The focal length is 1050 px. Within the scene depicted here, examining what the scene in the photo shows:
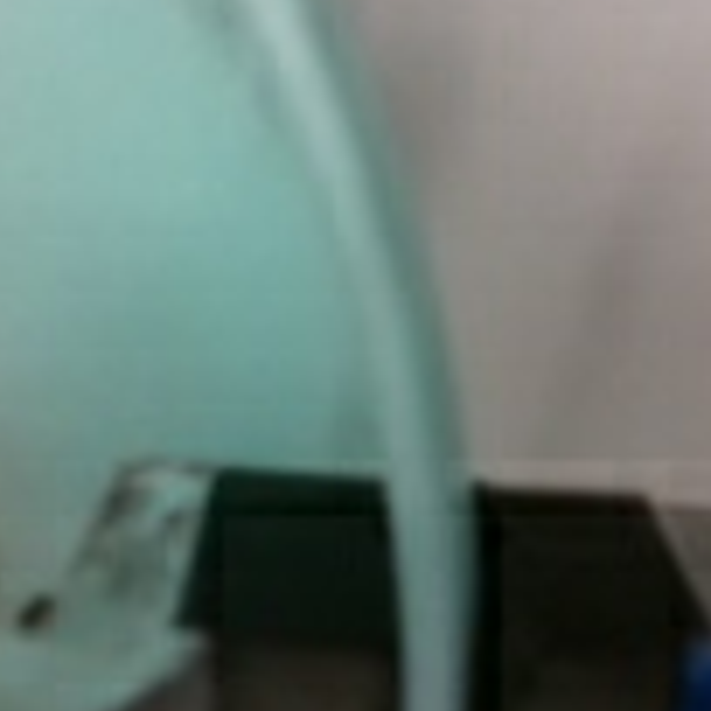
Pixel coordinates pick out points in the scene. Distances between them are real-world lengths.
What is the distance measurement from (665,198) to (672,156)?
0.01 m

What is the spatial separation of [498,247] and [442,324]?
0.03m

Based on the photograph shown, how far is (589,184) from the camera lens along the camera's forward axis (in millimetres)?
277

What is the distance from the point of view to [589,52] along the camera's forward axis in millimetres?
272

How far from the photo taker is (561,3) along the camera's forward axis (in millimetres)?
271

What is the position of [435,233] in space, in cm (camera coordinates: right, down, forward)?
(2.2, -3.3, 28.4)

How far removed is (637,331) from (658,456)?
1.43 inches

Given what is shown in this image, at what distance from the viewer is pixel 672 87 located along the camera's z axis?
0.27 metres

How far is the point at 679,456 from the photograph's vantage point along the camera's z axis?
0.29 meters

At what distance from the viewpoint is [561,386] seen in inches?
11.36

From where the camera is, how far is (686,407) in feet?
0.94

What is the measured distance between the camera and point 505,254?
283mm

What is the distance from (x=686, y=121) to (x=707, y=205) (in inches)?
0.86

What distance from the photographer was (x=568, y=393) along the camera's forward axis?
0.29 meters

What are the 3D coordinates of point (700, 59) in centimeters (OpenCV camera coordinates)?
(8.7, -7.4, 26.9)

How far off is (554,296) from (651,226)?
31 mm

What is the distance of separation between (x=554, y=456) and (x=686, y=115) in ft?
0.32

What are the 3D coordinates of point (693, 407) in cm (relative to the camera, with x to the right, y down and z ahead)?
(9.3, 1.4, 28.6)
